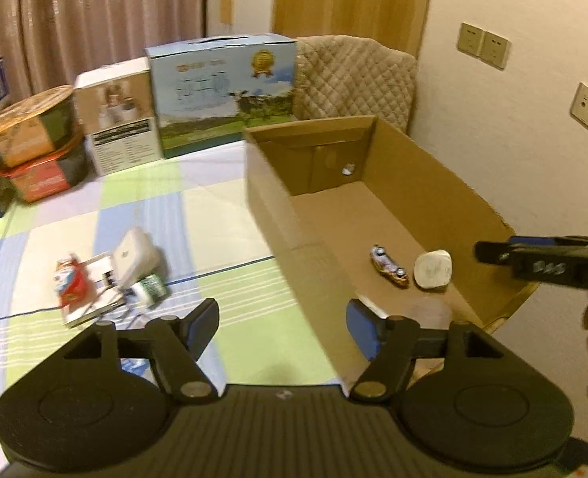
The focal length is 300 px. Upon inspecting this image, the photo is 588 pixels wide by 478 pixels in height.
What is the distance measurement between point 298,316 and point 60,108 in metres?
0.478

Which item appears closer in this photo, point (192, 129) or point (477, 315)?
point (477, 315)

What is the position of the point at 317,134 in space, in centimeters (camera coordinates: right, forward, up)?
(3.3, 39.5, 14.4)

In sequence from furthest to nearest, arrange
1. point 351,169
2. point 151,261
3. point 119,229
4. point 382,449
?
1. point 351,169
2. point 119,229
3. point 151,261
4. point 382,449

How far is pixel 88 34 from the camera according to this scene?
862 mm

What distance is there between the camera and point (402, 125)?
2.732 ft

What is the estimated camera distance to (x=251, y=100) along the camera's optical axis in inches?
20.40

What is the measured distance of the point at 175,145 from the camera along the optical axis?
19.71 inches

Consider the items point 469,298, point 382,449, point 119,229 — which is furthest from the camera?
point 119,229

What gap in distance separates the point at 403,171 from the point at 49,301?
528 millimetres

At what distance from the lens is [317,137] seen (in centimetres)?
39.9

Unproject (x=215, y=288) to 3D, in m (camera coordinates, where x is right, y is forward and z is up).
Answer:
(-0.094, 0.343, -0.059)

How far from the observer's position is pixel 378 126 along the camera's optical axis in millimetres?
423

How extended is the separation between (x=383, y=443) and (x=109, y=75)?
0.549m

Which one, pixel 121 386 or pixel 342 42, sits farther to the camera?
pixel 342 42

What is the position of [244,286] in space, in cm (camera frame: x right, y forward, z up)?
(-5.9, 35.0, -5.7)

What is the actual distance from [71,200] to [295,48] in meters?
0.498

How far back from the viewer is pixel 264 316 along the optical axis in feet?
1.065

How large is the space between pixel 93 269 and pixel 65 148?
9.19 inches

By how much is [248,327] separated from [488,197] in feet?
2.505

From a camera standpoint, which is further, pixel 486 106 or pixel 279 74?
pixel 486 106

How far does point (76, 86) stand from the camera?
0.339 metres

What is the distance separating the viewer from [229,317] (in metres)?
0.319
